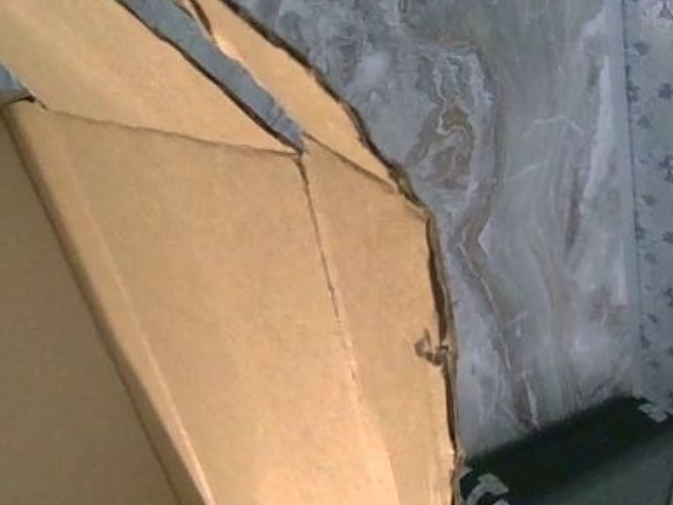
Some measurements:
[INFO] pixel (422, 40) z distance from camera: 14.6 inches
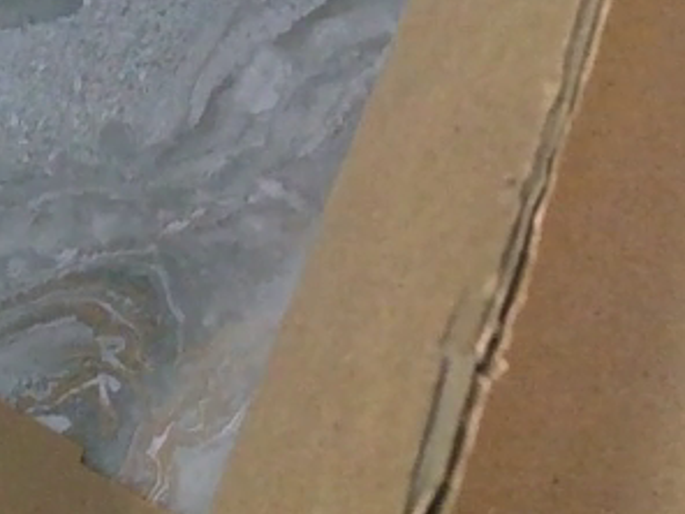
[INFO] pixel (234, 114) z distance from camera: 11.7 inches
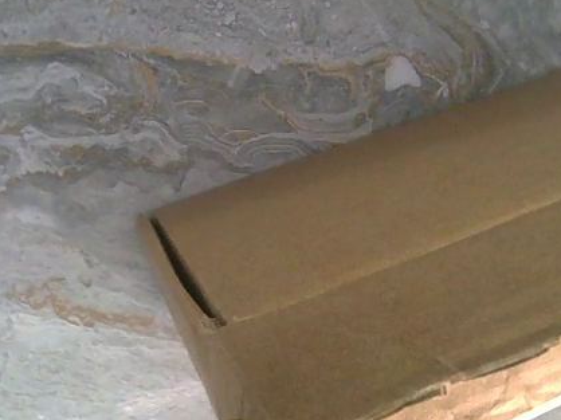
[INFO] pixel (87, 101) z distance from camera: 9.6 inches
